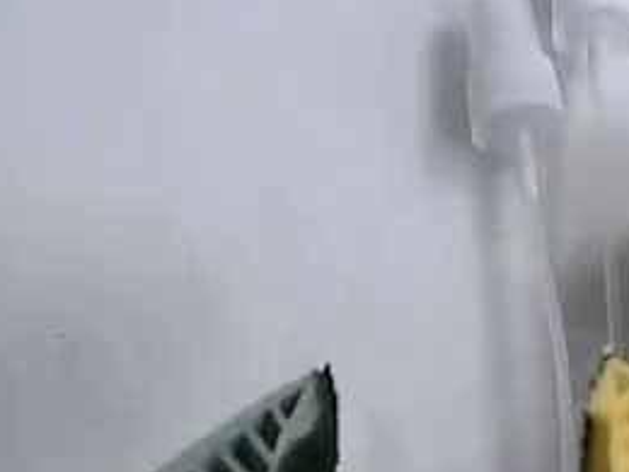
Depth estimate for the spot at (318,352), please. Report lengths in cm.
26.1
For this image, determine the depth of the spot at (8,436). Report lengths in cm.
26.1
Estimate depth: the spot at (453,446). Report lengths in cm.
25.0
